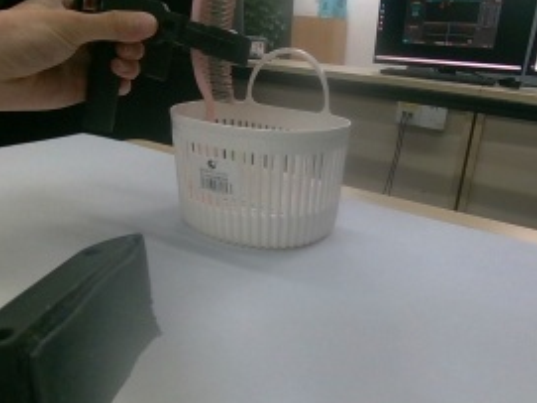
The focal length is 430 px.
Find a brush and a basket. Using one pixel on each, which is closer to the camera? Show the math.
Brush: pixel (218, 82), depth ~ 40.0 cm
Basket: pixel (260, 183), depth ~ 33.1 cm
Depths: 33.1 < 40.0
Closer: basket
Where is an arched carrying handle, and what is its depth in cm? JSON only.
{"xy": [292, 72], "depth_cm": 162.0}
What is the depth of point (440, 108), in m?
1.441
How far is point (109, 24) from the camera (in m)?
0.293
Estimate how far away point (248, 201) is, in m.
0.337
